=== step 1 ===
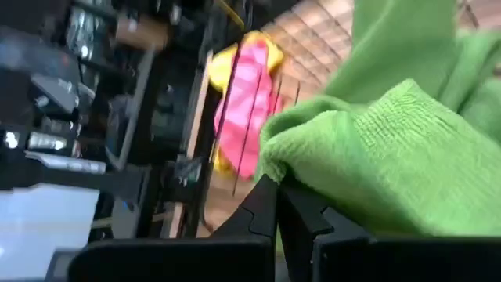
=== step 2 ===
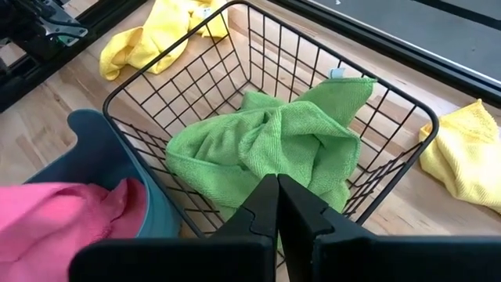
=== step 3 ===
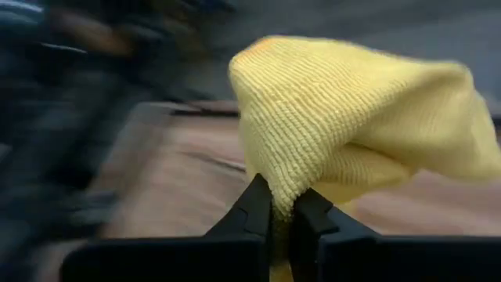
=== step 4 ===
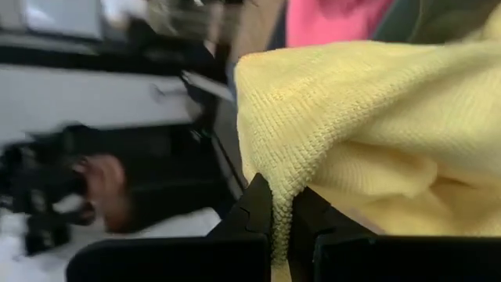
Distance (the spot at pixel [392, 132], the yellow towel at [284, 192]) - 59 millimeters.
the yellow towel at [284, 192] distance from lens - 85 millimeters.
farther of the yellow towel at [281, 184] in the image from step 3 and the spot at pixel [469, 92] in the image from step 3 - The spot at pixel [469, 92] in the image from step 3.
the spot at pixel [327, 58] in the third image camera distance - 113 millimeters.
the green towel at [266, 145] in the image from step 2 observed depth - 255 millimeters.
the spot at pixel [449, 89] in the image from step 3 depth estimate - 120 millimeters.
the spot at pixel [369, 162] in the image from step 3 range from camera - 120 millimeters.
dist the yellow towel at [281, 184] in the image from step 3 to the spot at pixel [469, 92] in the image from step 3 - 111 millimeters.
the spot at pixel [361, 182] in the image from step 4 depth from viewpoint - 121 millimeters.
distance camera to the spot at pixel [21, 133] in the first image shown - 2552 millimeters.
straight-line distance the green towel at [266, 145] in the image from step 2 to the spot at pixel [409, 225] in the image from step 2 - 198 millimeters.
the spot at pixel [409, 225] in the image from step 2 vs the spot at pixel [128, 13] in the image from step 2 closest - The spot at pixel [409, 225] in the image from step 2.
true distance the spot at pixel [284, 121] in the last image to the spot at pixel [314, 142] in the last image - 15 millimeters.
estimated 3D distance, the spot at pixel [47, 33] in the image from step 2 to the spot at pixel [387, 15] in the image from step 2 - 1742 millimeters.
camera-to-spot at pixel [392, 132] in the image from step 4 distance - 110 millimeters.
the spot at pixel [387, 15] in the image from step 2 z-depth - 1565 millimeters.
